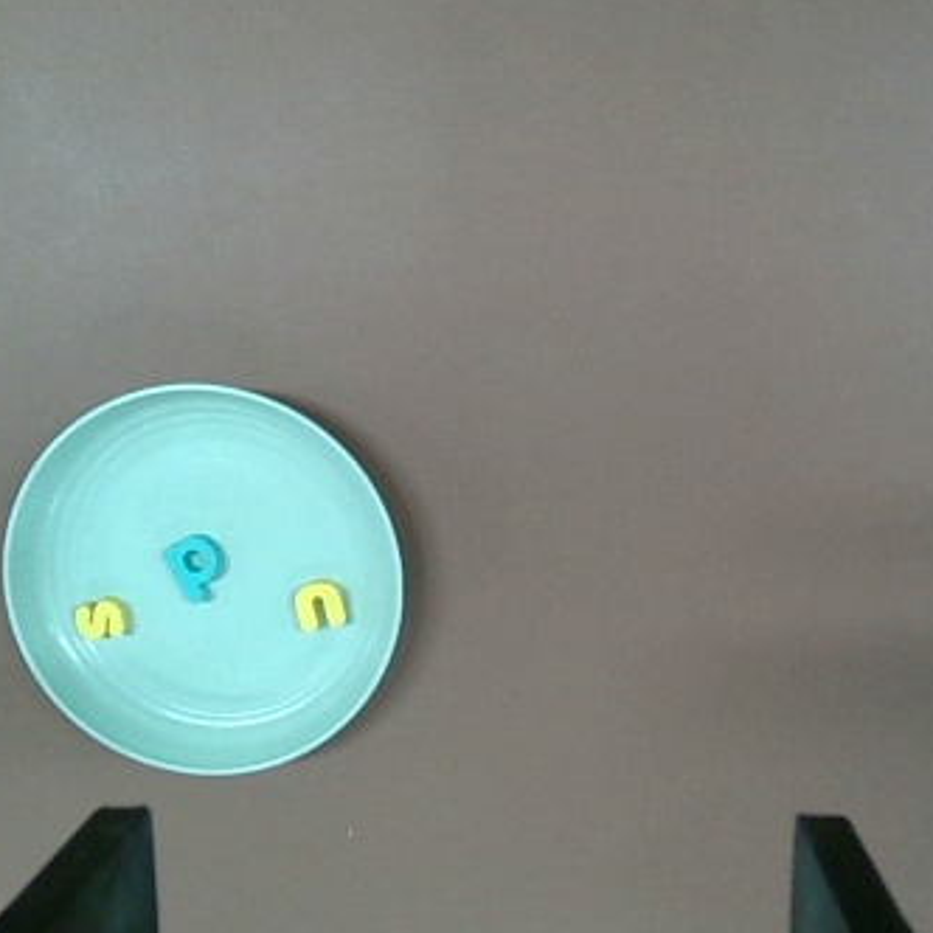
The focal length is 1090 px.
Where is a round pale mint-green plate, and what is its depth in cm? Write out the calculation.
Position in the image: (220, 684)
Opposite edges: (4, 580), (400, 580)
Span in pixels = 400 - 4 = 396 px
Physical span ~ 19.6 cm
Distance from the camera = focal length * physical span / span in pixels = 1090 * 19.6 / 396 = 53.9 cm
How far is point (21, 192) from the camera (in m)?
0.535
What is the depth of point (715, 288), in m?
0.534
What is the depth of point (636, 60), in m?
0.520
